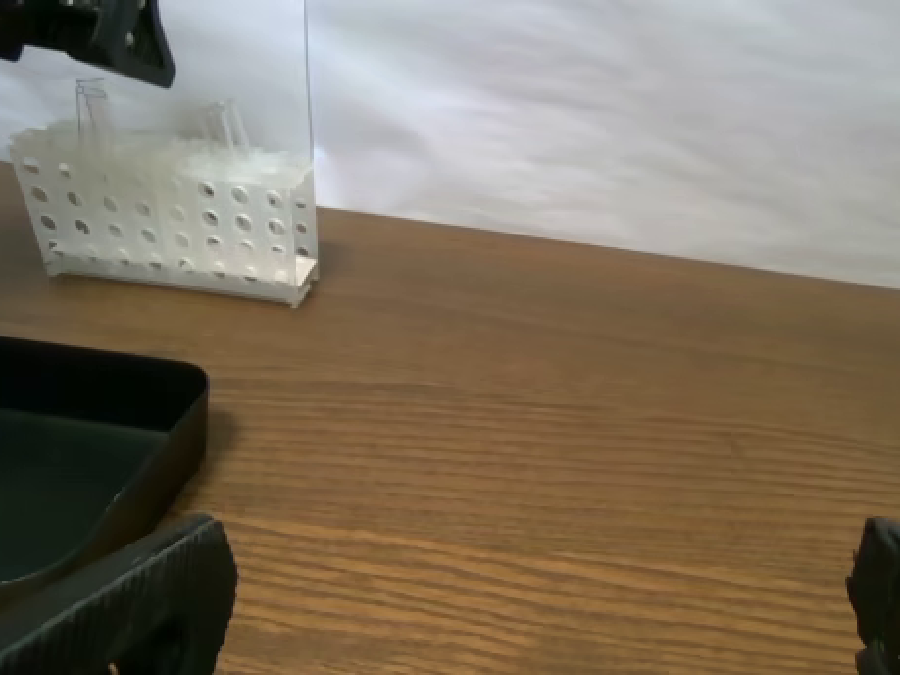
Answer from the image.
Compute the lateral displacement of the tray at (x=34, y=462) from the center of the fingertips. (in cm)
25.6 to the left

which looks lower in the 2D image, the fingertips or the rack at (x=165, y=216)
the fingertips

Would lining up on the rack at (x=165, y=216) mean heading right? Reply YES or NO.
NO

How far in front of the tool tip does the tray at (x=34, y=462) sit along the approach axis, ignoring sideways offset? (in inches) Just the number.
5.7

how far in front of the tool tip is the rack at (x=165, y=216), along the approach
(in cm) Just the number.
32.3

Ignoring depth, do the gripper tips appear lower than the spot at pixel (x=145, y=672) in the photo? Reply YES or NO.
NO

